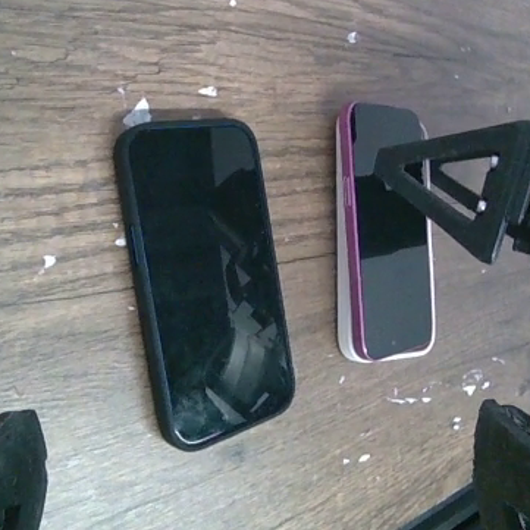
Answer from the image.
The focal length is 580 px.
Which half of the photo should I crop off to keep the part of the phone case at (353, 344), right or left?
Left
If this photo were flipped top to bottom, which half would the part of the phone case at (353, 344) appear in, left or right?
Right
